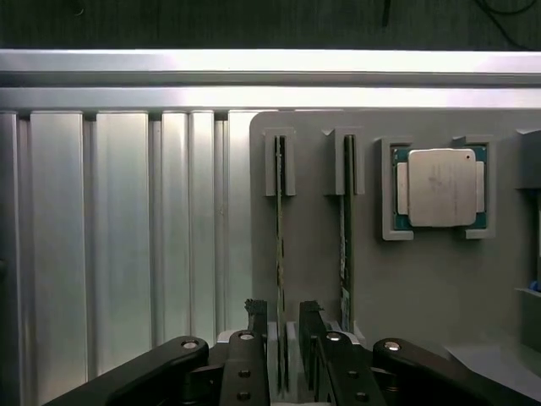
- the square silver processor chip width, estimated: 4 cm
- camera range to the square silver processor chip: 18 cm
